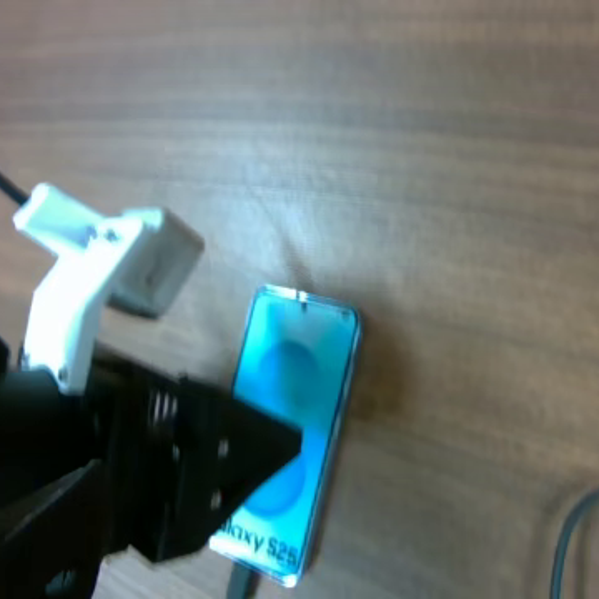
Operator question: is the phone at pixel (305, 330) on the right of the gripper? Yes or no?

No

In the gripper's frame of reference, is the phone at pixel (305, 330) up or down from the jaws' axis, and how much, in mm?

65 mm down

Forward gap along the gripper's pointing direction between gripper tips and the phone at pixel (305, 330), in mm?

185 mm

